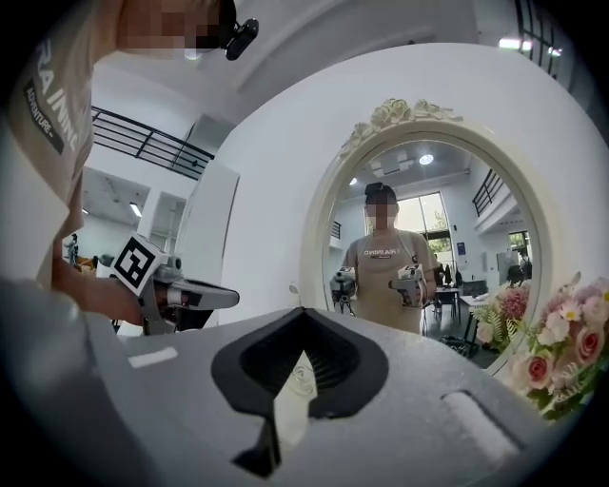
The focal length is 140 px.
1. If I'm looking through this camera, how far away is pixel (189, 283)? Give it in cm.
Estimated at 18.1 centimetres.
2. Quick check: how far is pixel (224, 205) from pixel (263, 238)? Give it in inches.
Close to 21.5 inches.
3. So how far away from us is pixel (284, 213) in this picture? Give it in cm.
About 49.5 centimetres.
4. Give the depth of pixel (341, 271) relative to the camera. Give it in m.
It's roughly 0.323 metres from the lens.
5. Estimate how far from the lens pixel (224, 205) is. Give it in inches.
35.1 inches from the camera.
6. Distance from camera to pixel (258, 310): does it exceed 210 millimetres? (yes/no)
yes
